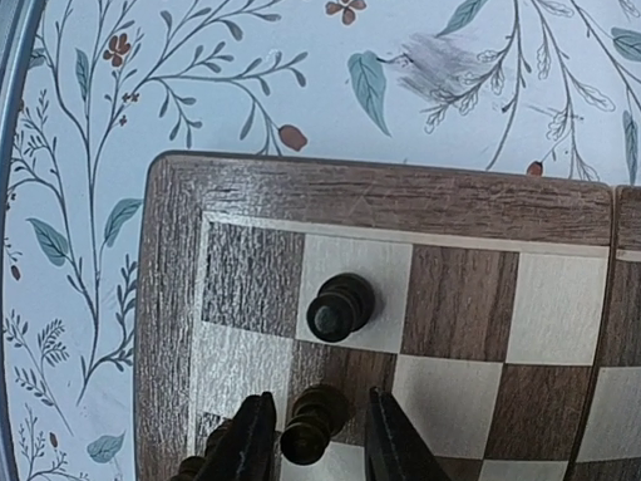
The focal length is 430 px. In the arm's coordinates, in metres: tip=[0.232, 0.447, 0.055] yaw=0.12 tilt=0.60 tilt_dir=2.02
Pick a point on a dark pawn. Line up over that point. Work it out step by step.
Dark pawn: at (319, 415)
Going straight down, the gripper lands at: (322, 403)
Error right in the image ≈ -0.002 m
Error up in the image ≈ -0.005 m
Image right, in the arm's axes = (cos(yaw), sin(yaw)) = (cos(0.12), sin(0.12)) = (0.993, 0.120)
Image up, in the arm's axes = (-sin(yaw), cos(yaw)) = (-0.120, 0.993)
Move = error right × image right + error up × image up = -0.002 × (0.993, 0.120) + (-0.005) × (-0.120, 0.993) = (-0.001, -0.005) m
New position = tip + move = (0.232, 0.447) + (-0.001, -0.005) = (0.231, 0.442) m
Length of the move = √((-0.001)² + (-0.005)²) = 0.005 m
Lined up to begin with (within 0.02 m)? 0.005 < 0.02, so yes
